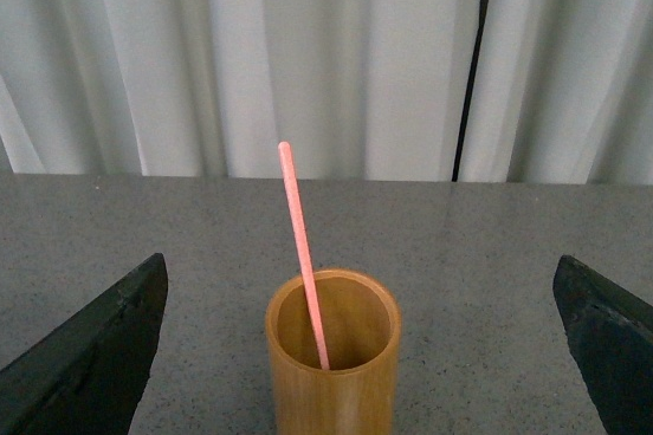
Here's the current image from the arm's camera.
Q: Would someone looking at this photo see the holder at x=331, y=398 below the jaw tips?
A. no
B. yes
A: B
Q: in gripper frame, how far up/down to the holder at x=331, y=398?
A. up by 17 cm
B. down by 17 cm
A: B
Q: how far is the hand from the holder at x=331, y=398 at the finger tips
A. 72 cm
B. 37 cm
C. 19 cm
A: C
